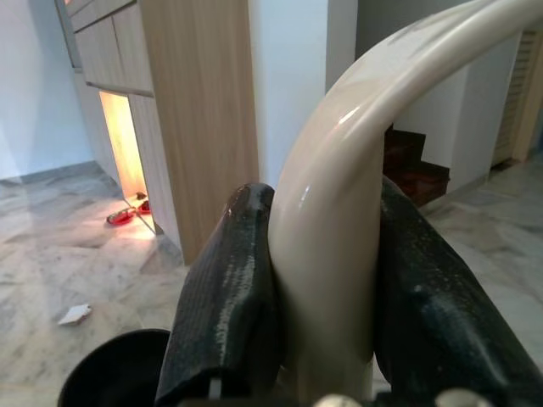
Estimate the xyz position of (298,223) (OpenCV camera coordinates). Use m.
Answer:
(0.004, 0.004, 0.058)

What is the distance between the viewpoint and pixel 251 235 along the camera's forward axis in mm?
64

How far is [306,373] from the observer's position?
69 mm

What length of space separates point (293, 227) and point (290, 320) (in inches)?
0.75

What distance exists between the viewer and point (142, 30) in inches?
44.62

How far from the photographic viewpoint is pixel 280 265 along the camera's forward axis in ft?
0.201

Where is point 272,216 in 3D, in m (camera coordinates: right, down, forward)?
(0.000, 0.003, 0.063)

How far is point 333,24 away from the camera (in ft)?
3.494

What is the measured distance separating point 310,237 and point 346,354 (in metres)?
0.027

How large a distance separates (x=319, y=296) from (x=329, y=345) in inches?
0.45

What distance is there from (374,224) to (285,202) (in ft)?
0.052

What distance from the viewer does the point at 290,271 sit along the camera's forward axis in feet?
0.198

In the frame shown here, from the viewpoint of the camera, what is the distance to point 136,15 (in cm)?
114.7

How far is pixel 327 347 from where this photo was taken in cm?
6.4

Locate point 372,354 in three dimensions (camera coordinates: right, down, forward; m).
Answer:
(0.020, 0.032, 0.070)

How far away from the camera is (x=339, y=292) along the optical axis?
6.0 cm
